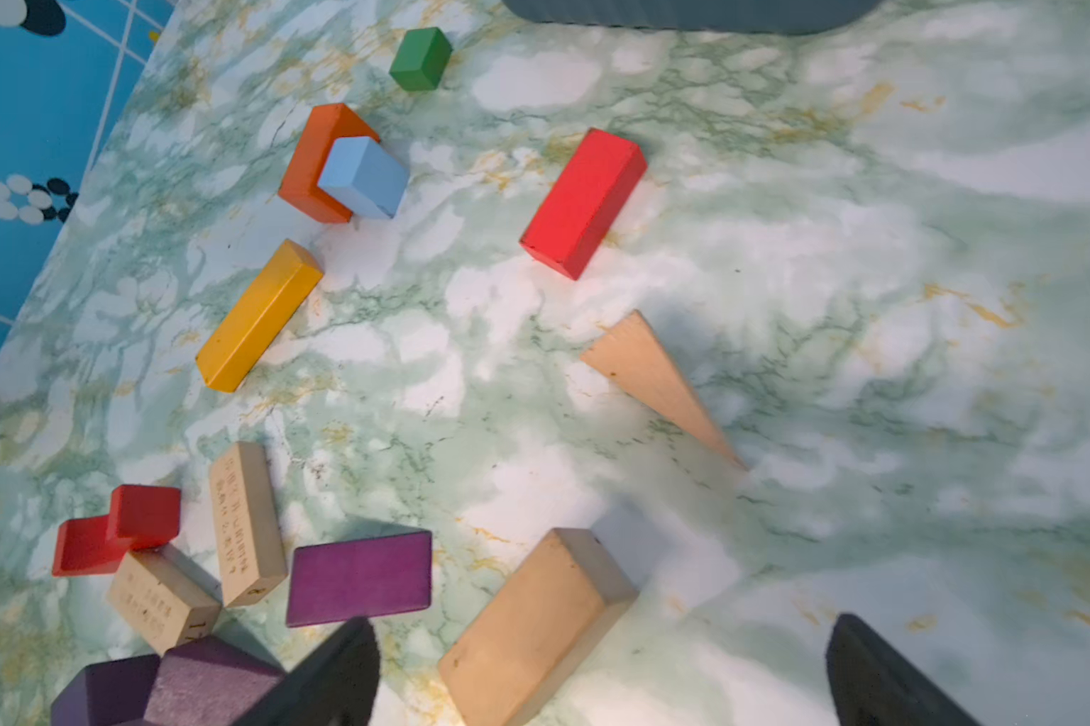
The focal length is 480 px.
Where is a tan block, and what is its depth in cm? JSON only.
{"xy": [252, 565], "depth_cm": 22.3}
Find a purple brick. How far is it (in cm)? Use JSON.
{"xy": [357, 577], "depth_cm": 19.6}
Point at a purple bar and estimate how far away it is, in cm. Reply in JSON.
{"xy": [215, 680], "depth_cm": 21.1}
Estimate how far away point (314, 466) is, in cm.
24.0
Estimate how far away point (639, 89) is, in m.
0.231
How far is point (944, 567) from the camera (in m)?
0.137
